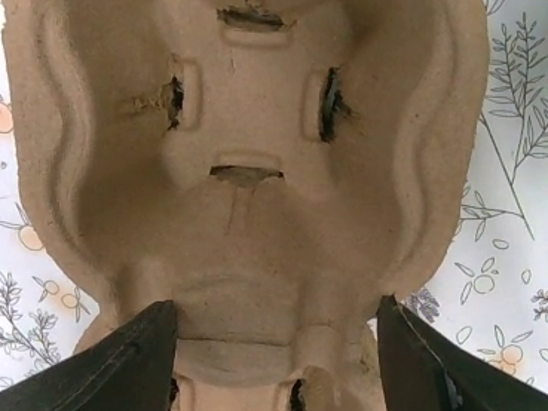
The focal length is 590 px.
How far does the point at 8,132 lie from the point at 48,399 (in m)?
0.152

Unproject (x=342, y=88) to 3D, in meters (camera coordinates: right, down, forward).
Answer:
(0.019, -0.033, 0.165)

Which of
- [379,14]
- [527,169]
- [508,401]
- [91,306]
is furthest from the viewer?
[91,306]

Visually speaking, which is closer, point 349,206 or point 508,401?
point 508,401

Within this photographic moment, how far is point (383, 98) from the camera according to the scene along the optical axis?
0.143 meters

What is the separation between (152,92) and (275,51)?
1.43 inches

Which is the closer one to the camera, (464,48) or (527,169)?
(464,48)

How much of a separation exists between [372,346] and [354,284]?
2.0 centimetres

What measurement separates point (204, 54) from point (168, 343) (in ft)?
0.266

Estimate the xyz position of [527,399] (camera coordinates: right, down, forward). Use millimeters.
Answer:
(37, 28, 83)

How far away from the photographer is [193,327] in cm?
15.1

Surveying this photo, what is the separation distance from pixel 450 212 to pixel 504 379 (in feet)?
0.174

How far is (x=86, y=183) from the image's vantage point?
0.143 metres

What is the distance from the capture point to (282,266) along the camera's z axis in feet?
0.497

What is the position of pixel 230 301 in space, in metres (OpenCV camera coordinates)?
(-0.011, 0.025, 0.149)

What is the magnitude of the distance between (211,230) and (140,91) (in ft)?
0.135

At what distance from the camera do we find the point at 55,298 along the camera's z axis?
0.237m

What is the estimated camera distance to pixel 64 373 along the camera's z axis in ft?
0.307

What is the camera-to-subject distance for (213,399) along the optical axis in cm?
20.9

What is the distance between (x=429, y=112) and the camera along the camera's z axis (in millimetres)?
130

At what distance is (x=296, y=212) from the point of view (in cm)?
17.1

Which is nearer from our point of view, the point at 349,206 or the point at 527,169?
the point at 349,206

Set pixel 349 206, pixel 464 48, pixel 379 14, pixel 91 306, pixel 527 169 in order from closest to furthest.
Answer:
pixel 464 48
pixel 379 14
pixel 349 206
pixel 527 169
pixel 91 306
